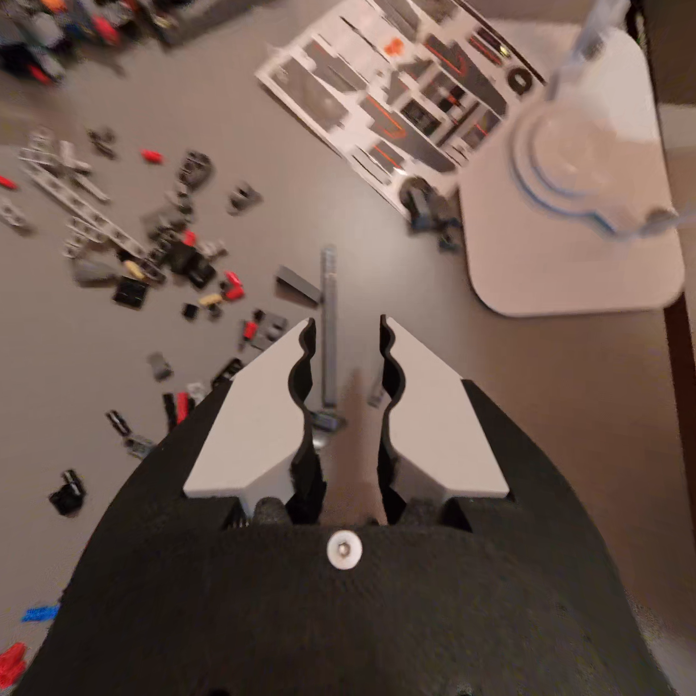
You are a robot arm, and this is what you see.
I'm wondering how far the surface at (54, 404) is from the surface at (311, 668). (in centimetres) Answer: Approximately 21.4 centimetres
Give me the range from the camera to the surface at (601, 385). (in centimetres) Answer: Approximately 20.8 centimetres
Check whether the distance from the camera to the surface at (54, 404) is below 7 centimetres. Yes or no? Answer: No
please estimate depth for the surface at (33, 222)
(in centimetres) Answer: Approximately 18.0 centimetres
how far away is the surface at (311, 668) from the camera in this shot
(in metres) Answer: Approximately 0.038 metres
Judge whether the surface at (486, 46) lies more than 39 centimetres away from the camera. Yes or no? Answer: No
